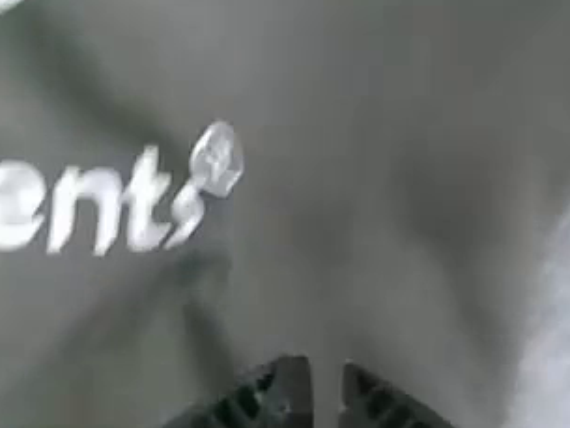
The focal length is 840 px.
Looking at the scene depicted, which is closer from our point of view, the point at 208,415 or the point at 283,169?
the point at 208,415

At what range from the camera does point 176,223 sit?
0.630ft

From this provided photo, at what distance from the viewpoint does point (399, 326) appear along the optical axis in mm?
197

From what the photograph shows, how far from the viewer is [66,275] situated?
0.637 ft

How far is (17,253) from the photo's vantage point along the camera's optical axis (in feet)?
0.63

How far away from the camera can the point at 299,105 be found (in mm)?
187

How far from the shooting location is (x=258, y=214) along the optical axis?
192 mm

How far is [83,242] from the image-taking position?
0.19 m

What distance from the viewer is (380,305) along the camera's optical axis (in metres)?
0.20

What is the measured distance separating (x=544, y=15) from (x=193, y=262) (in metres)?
0.10

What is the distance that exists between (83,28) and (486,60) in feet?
0.28

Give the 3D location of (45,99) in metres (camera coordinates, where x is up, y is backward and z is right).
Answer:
(0.024, -0.186, -0.050)

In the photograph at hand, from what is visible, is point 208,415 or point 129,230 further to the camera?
point 129,230

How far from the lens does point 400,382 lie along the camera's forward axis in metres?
0.20

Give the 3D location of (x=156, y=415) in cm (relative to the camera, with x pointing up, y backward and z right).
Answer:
(-4.8, -20.2, -3.0)

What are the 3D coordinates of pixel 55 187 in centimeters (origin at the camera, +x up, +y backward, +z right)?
(0.6, -19.0, -5.0)

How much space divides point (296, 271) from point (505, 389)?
0.06 m

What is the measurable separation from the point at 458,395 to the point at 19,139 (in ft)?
0.38

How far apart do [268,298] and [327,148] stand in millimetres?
37
